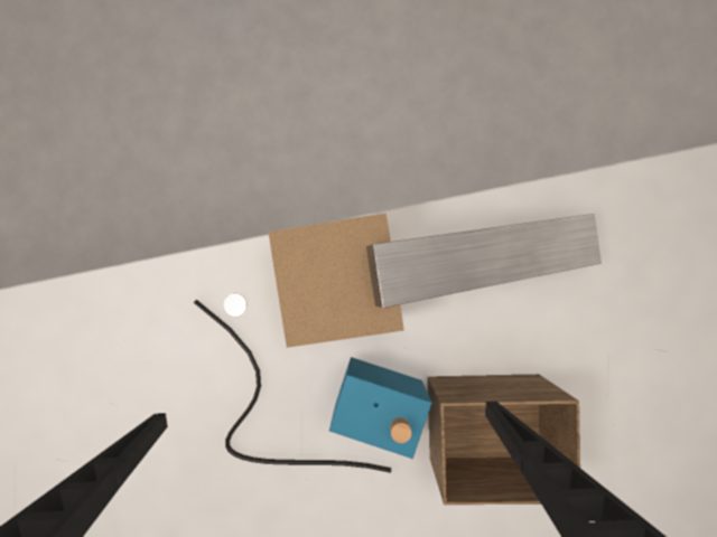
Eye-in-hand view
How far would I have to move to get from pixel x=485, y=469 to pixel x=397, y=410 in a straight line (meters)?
0.118 m
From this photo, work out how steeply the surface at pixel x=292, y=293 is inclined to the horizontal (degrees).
0°
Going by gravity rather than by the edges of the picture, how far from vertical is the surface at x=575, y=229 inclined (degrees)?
70°
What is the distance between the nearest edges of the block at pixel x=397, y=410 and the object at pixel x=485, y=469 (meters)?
0.005 m
